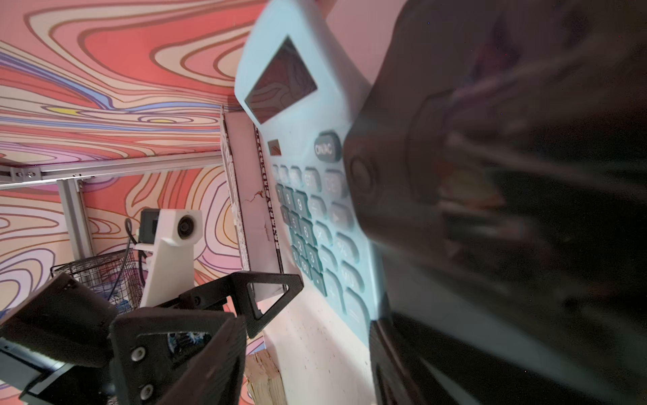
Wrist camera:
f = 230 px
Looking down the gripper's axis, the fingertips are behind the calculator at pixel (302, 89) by 4.1 cm.
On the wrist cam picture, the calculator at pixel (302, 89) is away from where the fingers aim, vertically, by 8.5 cm up.
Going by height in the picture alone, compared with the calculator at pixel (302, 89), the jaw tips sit lower.
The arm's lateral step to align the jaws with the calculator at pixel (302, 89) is 0.5 cm left.
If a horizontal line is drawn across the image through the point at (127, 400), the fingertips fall above it.
